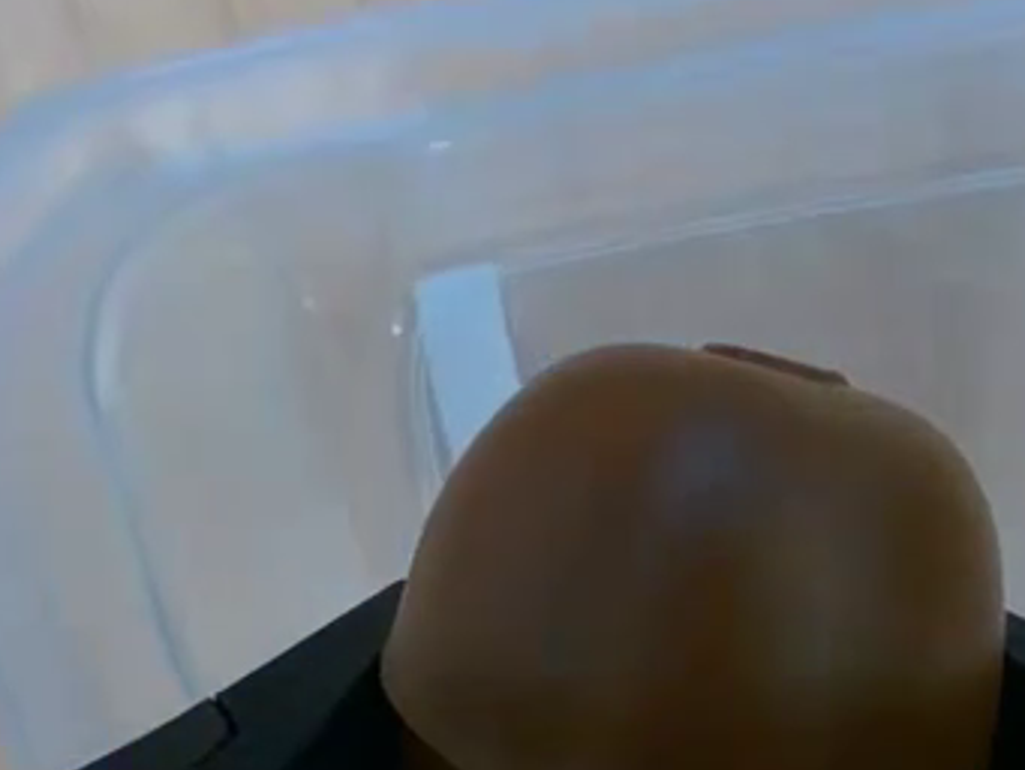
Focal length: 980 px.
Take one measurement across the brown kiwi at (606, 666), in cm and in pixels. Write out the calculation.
Real size ≈ 5.1 cm
Opposite edges: (383, 666), (1002, 666)
Apparent size = 1002 - 383 = 619 px
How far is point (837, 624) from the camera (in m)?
0.072
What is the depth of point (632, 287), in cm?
13.5
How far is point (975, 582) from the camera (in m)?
0.080
